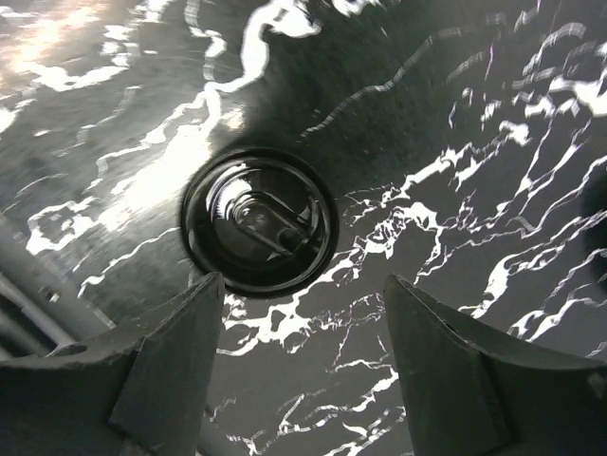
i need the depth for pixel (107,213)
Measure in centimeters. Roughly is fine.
about 22 centimeters
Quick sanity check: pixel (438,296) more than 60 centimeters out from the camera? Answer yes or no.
no
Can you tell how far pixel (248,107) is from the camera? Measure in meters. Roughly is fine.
about 0.21 meters
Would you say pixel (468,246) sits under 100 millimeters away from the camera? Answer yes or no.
no
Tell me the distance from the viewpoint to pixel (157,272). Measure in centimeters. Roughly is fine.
about 23 centimeters
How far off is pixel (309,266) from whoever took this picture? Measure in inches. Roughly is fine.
about 9 inches
